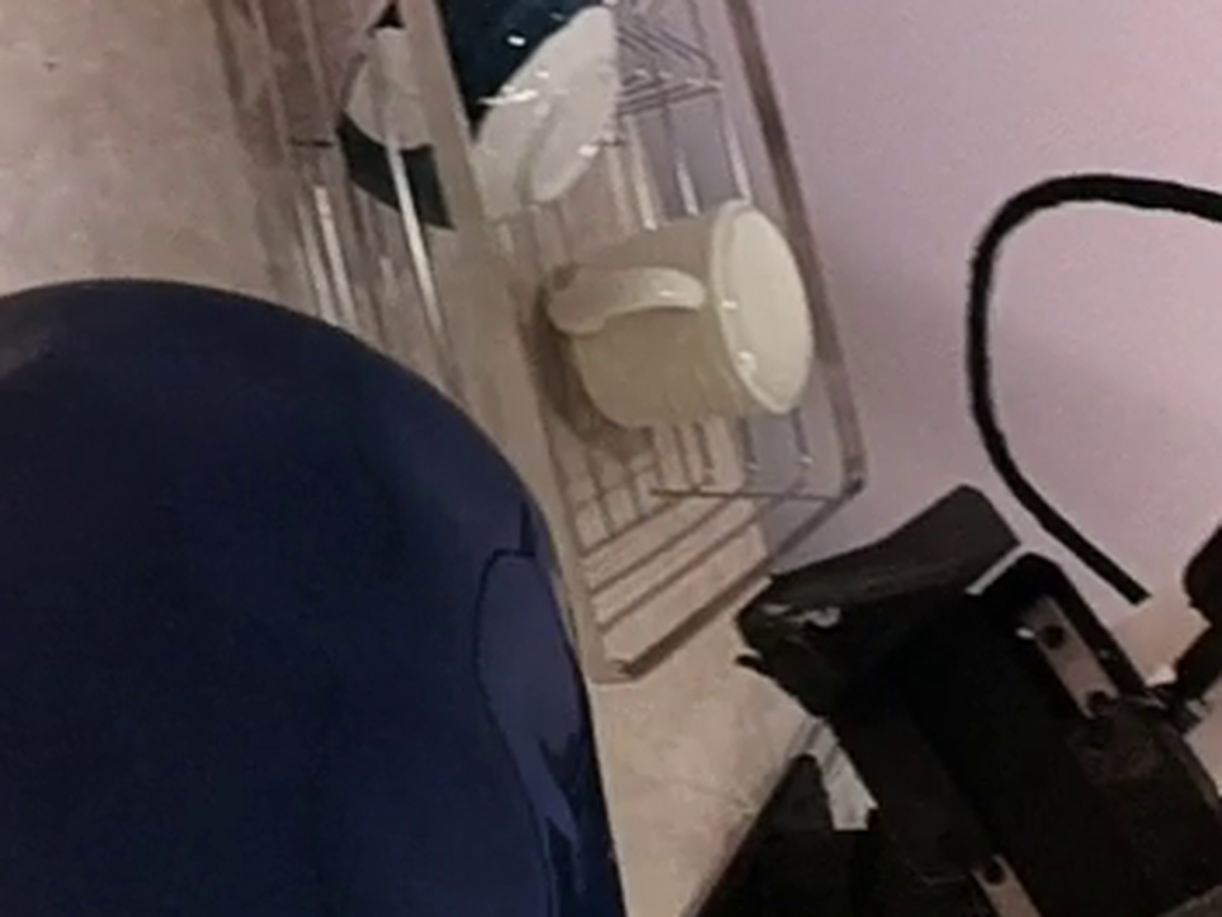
Q: Teleop here, how wide is the cream mug so I can set the jaws, in cm? Answer in JSON.
A: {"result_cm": 11.8}
